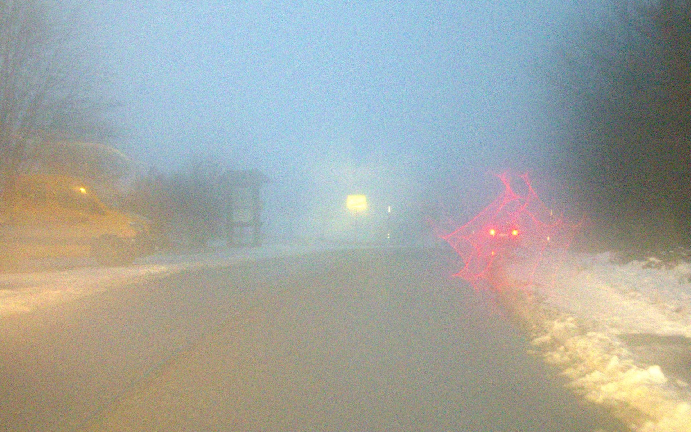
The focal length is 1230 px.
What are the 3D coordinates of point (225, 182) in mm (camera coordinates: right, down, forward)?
(-4314, -1075, 45277)

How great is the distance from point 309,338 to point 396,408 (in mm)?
4678

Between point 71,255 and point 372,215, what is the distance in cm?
3490

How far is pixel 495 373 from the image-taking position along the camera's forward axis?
10.9 metres

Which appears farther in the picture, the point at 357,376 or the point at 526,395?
the point at 357,376

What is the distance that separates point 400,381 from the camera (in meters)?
10.4

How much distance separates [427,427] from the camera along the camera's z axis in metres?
8.38

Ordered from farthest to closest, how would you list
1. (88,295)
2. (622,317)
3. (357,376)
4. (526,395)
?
(88,295)
(622,317)
(357,376)
(526,395)

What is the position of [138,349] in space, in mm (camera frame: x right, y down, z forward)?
(-2056, 1371, 12385)

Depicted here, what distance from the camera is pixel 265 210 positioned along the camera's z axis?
4518cm

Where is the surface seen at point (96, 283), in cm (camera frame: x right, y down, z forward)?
(-448, 129, 2239)

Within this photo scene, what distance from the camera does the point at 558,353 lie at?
12.6 m

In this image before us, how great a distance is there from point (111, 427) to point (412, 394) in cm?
269

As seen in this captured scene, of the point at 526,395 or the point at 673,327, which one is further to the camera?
the point at 673,327

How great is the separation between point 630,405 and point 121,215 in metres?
21.8

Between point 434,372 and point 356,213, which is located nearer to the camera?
point 434,372

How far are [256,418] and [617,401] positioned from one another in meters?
2.78

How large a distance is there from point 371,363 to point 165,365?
6.26 feet

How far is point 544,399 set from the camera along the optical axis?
376 inches

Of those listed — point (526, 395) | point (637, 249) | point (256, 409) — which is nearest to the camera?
point (256, 409)

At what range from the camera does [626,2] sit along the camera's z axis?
15.2m

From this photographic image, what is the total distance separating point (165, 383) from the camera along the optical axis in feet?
33.1

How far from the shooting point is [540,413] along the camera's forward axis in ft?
29.1
